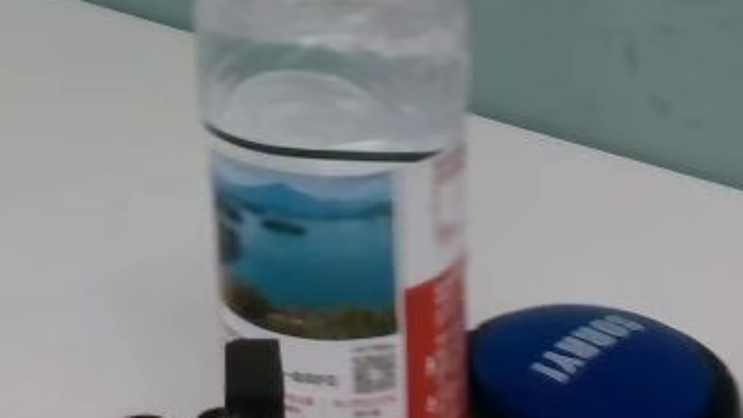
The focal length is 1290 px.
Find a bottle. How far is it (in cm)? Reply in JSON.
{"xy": [339, 142], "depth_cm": 27.6}
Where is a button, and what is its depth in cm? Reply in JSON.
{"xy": [602, 376], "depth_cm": 31.8}
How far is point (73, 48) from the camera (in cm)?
84.9
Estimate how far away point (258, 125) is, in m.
0.289
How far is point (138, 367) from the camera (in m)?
0.471
